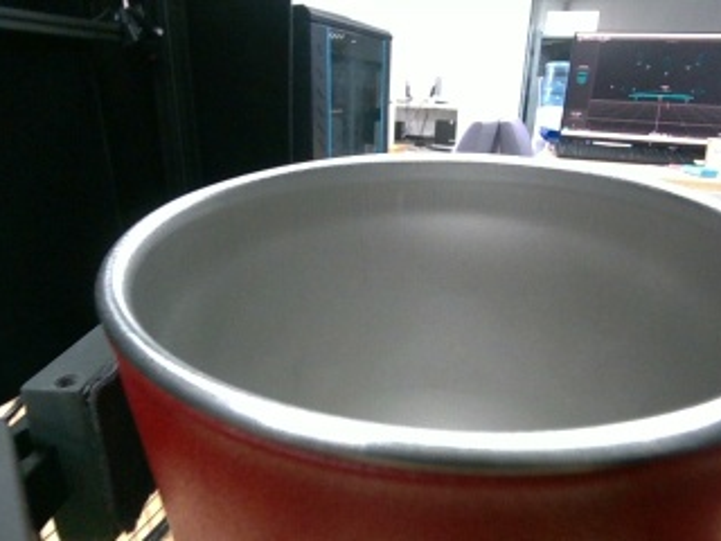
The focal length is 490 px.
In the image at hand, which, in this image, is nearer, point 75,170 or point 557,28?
point 75,170

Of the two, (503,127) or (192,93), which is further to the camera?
(503,127)

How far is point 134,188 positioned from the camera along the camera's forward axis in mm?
1364

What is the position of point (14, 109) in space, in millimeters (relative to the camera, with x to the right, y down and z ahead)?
(-730, -341, 1062)

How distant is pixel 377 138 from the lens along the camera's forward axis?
1.909 metres

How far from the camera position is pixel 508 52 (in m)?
4.106

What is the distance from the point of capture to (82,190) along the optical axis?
4.056ft

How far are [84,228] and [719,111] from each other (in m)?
1.921

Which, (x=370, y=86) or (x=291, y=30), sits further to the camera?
(x=370, y=86)

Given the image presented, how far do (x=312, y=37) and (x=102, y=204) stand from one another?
0.705 metres

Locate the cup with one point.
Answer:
(469, 364)

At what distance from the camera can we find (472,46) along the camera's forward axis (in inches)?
165.87

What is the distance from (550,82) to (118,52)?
3.588m

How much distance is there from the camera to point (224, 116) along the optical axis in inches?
54.44

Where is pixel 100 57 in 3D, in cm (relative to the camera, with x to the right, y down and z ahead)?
(-62.8, -51.6, 120.6)

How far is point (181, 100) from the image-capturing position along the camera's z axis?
136.3 centimetres

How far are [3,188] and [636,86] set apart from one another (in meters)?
1.825

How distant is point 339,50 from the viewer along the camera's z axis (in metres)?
1.490
